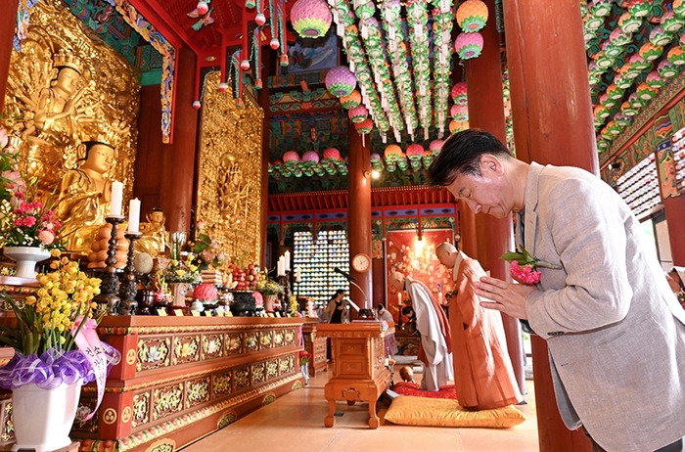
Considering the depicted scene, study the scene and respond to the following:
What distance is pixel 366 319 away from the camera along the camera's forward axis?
12.2 feet

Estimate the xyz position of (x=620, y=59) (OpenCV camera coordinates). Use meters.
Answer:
(4.31, -2.58, 6.84)

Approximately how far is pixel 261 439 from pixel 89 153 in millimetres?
4074

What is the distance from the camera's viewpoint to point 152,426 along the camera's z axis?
2.40m

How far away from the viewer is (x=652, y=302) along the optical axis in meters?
0.89

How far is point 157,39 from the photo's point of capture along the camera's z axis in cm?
557

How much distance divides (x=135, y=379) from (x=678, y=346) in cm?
231

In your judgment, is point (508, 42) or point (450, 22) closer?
point (508, 42)

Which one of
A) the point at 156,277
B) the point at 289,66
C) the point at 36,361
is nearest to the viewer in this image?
the point at 36,361

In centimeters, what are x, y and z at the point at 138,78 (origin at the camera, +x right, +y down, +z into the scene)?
(-295, -213, 639)

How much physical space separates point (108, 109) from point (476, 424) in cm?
564

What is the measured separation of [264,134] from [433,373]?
19.3 ft

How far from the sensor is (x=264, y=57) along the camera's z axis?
8906 mm

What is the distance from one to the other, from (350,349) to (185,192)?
3.52 meters

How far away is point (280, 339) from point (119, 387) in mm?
2558

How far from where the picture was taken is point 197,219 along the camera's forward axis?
6.09 metres

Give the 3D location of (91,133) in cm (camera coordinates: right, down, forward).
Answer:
(-312, -115, 550)

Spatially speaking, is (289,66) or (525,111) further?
(289,66)

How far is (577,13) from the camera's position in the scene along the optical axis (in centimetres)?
199

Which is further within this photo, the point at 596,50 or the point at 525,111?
the point at 596,50

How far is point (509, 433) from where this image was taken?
3.00 m

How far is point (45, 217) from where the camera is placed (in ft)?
7.73

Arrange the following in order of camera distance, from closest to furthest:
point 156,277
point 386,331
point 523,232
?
point 523,232 < point 156,277 < point 386,331
